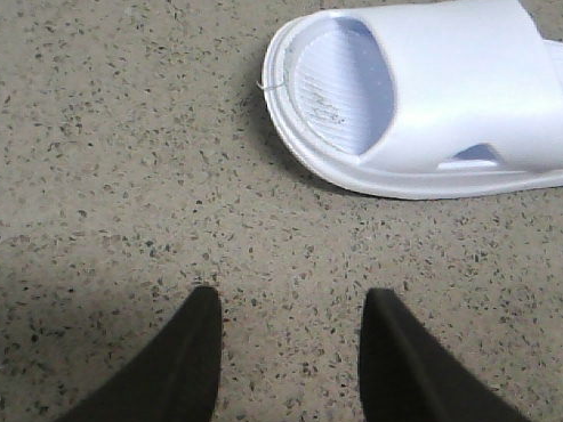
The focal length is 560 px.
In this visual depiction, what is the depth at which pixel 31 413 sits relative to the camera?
17.9cm

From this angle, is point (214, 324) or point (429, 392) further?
point (214, 324)

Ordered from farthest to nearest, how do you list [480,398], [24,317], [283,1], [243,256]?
[283,1] → [243,256] → [24,317] → [480,398]

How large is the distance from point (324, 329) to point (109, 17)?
16.0cm

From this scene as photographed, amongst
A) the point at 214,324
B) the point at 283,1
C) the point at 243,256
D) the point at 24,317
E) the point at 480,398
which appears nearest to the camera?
the point at 480,398

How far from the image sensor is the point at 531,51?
9.55 inches

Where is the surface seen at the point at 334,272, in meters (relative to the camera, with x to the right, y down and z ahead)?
(0.022, 0.025, 0.234)

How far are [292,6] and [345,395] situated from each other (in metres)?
0.19

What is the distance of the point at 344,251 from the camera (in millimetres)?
239

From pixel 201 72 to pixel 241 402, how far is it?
13.8 cm

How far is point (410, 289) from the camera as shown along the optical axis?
24.4cm

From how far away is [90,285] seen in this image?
199 mm

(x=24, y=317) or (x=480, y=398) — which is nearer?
(x=480, y=398)

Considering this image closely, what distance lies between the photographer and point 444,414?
0.08 meters

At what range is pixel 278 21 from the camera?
0.28 meters

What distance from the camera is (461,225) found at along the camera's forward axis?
267 millimetres

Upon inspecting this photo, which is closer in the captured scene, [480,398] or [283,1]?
[480,398]

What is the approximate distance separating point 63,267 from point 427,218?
15.7 centimetres

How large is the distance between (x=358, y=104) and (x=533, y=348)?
13.4 cm

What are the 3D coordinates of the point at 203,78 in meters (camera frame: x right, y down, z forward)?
(-0.035, -0.059, 0.248)

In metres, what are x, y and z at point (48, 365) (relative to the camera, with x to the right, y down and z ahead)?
(-0.073, 0.048, 0.185)

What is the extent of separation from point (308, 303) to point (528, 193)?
0.469 feet

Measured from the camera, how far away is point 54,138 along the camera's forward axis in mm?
214
